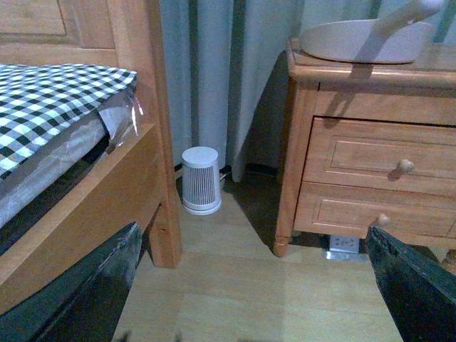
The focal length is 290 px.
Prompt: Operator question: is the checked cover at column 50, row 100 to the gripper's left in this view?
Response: yes

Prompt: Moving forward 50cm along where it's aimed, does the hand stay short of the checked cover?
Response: no

